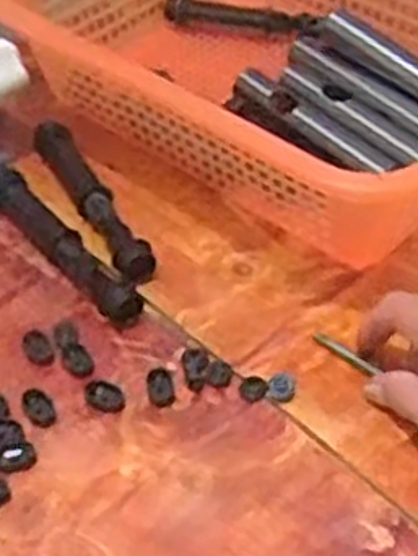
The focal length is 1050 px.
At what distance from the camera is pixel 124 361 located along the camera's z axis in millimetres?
572

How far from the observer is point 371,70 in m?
0.692

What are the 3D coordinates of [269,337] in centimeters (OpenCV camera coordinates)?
(3.3, 3.3, 57.8)

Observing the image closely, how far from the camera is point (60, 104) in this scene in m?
0.711

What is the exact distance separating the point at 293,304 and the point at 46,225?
155 millimetres

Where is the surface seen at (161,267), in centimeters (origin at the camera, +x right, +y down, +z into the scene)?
(-2.7, -0.6, 61.5)

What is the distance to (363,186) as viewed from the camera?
531 mm

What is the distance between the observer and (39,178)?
680 millimetres

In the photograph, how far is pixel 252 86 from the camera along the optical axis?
2.296 feet

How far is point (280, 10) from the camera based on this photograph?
0.789 metres

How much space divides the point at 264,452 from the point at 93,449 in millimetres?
86

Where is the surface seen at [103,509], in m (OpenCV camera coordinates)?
(-0.050, 0.111, 0.502)

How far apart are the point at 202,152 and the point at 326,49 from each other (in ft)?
0.433

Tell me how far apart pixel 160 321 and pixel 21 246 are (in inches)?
4.16

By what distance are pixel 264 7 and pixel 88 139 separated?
0.200m

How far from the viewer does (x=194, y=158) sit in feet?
2.153

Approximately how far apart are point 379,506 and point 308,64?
0.333 m

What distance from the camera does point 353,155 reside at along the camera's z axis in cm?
65.0
